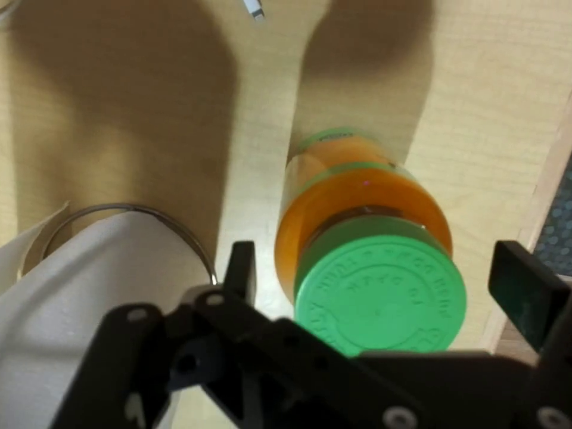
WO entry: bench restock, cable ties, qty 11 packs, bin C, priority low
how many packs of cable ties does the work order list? 11 packs
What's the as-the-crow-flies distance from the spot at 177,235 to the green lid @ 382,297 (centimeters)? Around 23.1 cm
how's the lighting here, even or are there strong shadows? It's uneven, with strong shadows falling across the wooden surface.
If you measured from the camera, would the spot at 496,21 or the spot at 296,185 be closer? The spot at 296,185
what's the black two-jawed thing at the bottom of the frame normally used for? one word Gripping
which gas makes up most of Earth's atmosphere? Nitrogen
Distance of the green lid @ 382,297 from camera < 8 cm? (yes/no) No
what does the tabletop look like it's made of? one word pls Wood
